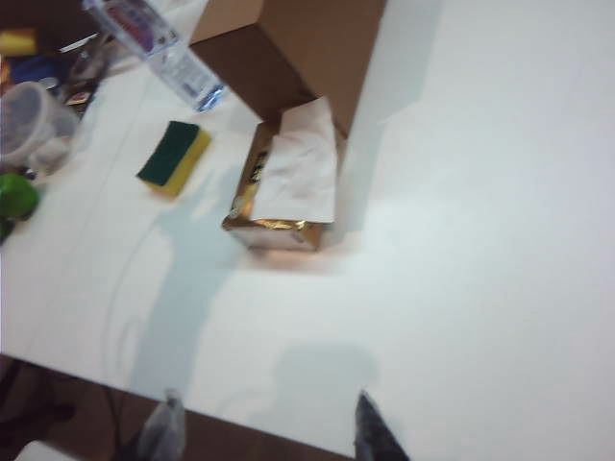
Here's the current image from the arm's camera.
Need the vertical delta between the gripper's pointing axis and the box at pixel column 284, row 53 in gripper coordinates. Use inches. Tell me briefly.
Answer:
0.4 inches up.
If the end effector travels 10 inches straight along where it's pointed, does it stop short of the box at pixel column 284, row 53? Return a boolean.
Answer:
True
